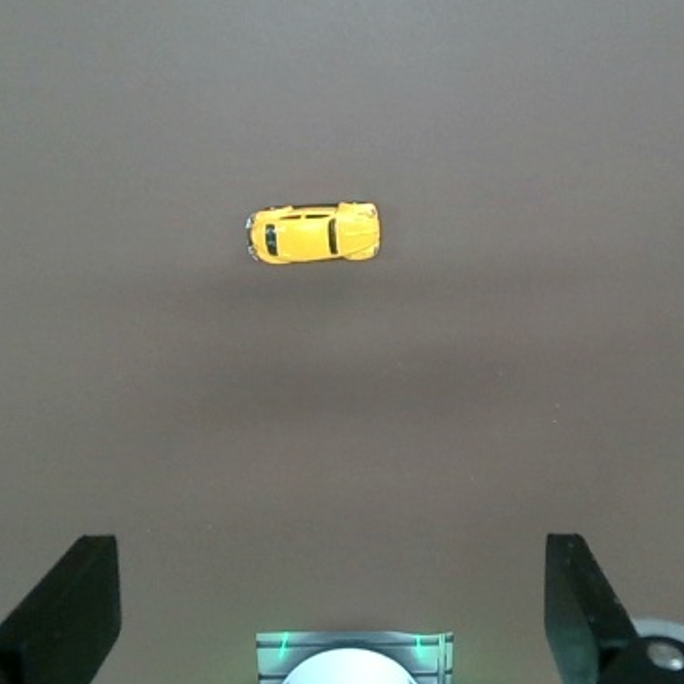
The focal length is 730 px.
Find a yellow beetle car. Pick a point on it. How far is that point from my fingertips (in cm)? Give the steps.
Where the fingertips would meet: pixel (334, 545), depth ≈ 16.4 cm
Yellow beetle car: pixel (292, 234), depth ≈ 58.5 cm
Ahead = object depth − fingertip depth = 58.5 − 16.4 = 42.1 cm
Right of the fingertips ≈ -6.0 cm
Down from the fingertips ≈ -9.2 cm
Straight-line distance = √(ahead² + right² + down²) = √(42.1² + (-6.0)² + (-9.2)²) = 43.5 cm
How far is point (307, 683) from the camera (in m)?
0.690
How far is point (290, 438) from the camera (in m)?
0.661
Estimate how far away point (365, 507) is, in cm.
67.9
